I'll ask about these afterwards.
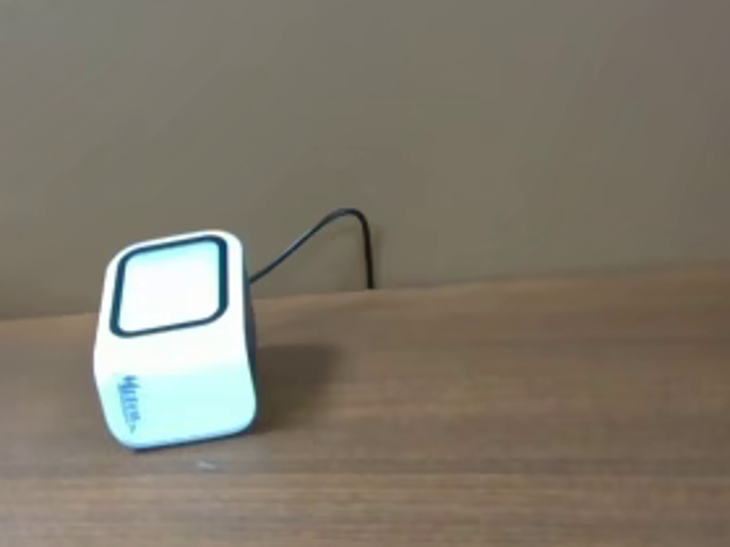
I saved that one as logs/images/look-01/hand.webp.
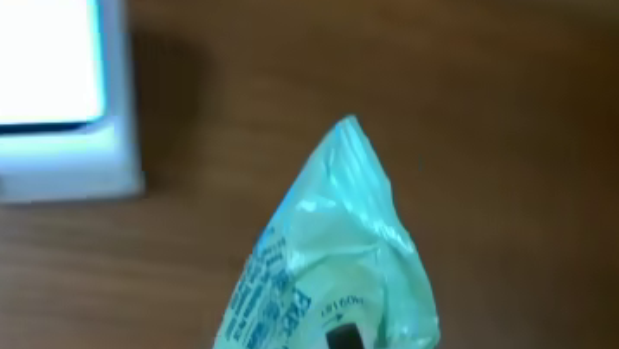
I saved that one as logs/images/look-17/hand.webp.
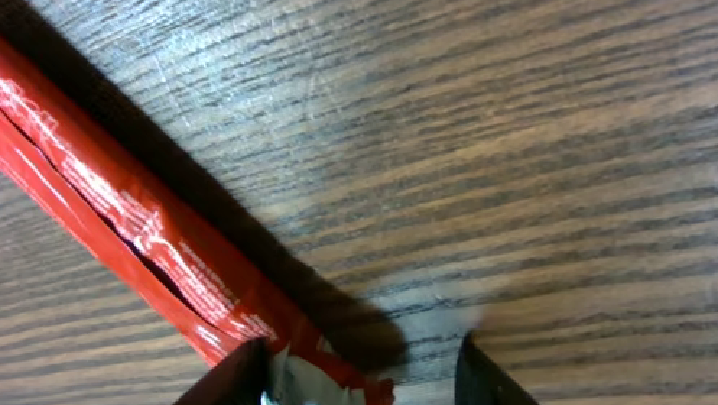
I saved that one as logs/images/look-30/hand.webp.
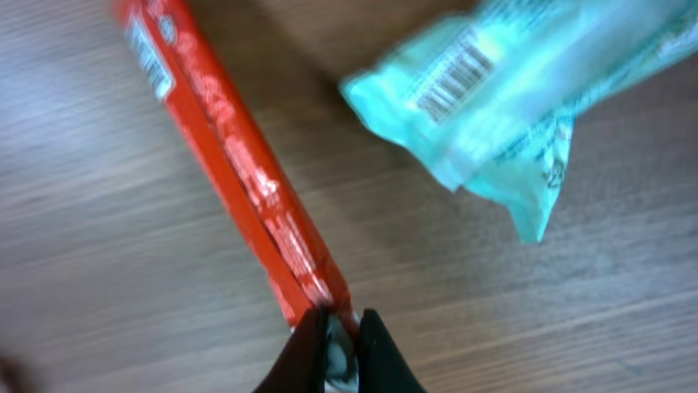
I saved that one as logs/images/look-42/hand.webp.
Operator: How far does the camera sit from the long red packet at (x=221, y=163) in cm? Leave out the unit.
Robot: 10.0
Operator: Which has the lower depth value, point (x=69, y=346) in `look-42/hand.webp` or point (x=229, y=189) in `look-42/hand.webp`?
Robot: point (x=229, y=189) in `look-42/hand.webp`
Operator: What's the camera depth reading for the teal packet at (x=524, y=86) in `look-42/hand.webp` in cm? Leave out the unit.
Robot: 10.0
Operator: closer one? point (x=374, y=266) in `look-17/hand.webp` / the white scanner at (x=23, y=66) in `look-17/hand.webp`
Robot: point (x=374, y=266) in `look-17/hand.webp`
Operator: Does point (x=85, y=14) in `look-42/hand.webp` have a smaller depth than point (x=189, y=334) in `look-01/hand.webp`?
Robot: Yes
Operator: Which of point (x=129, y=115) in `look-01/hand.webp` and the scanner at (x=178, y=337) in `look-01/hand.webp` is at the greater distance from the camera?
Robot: point (x=129, y=115) in `look-01/hand.webp`
